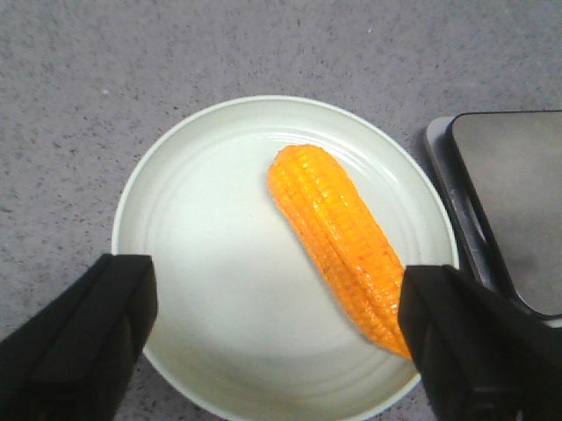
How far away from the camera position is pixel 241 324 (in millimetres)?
241

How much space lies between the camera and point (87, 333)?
0.079 meters

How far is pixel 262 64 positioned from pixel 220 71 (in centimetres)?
3.5

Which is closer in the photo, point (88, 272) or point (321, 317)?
point (88, 272)

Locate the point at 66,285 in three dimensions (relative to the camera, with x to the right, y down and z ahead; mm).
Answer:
(-118, 52, 237)

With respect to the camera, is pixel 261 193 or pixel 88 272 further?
pixel 261 193

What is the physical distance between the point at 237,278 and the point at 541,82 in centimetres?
33.1

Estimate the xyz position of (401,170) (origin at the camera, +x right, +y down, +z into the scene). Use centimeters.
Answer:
(8.2, -1.4, 29.6)

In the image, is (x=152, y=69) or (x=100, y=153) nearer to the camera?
(x=100, y=153)

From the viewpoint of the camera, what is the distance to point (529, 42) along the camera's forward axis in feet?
1.377

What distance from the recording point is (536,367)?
71 mm

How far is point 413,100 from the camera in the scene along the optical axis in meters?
0.353

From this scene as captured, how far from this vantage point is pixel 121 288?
0.307 ft

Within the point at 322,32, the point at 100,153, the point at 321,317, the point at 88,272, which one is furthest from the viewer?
the point at 322,32

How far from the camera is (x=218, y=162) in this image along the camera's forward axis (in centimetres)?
28.3

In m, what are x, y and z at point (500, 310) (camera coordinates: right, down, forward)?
(0.042, 0.023, 0.083)

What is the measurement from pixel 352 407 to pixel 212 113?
0.616 ft

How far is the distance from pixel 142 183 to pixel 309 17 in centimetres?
22.3

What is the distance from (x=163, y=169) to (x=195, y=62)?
10.7cm

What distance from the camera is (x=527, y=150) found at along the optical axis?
309 millimetres

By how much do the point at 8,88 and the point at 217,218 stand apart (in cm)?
16.6

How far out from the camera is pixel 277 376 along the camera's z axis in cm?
23.0

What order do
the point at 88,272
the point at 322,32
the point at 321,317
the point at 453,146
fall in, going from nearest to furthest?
the point at 88,272
the point at 321,317
the point at 453,146
the point at 322,32
